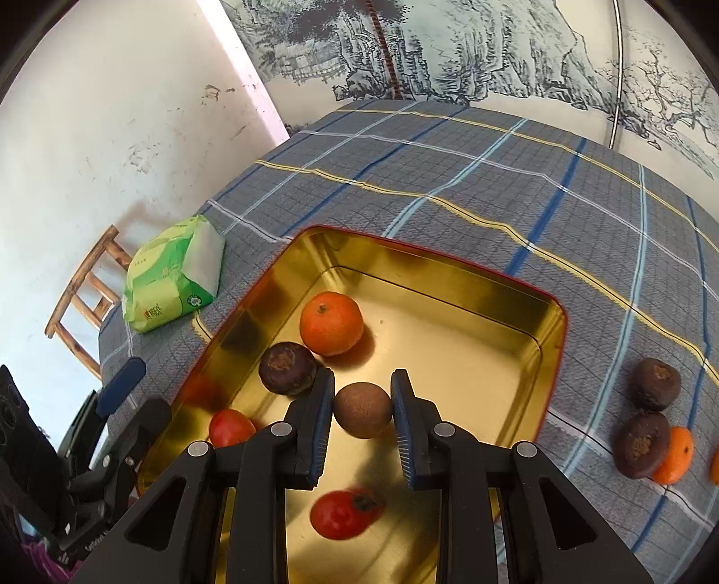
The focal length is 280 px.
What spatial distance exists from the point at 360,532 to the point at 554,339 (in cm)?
13.9

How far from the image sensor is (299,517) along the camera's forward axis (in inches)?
5.12

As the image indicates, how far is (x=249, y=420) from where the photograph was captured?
0.154 m

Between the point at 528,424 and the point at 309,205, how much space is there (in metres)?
0.285

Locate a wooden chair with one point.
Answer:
[78,280]

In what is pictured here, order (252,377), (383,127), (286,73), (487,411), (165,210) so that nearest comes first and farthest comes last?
(487,411)
(252,377)
(383,127)
(286,73)
(165,210)

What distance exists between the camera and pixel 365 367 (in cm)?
17.5

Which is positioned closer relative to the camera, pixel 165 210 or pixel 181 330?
pixel 181 330

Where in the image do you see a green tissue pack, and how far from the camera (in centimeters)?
(173, 279), 21.6 centimeters

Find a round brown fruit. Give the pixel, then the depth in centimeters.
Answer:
[362,410], 10.0 centimeters

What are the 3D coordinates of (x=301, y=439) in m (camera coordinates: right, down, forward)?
(-0.018, 0.041, 0.075)

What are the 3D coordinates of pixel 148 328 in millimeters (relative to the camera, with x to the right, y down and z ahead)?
(-236, 27, 242)

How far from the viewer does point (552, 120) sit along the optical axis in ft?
1.150

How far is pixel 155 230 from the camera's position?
28.48 inches

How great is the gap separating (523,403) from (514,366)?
0.024 meters

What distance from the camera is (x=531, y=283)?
172 millimetres

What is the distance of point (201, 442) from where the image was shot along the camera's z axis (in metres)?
0.067

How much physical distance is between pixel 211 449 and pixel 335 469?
0.327 feet

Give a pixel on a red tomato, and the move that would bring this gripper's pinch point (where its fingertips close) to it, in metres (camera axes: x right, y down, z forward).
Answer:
[346, 513], offset (-0.008, 0.063, -0.025)

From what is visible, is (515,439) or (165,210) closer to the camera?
(515,439)

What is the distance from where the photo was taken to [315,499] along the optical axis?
0.136 m

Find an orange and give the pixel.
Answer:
(674,455)

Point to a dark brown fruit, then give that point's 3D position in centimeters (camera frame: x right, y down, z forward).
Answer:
[288, 369], at (-4.4, 3.9, 16.0)
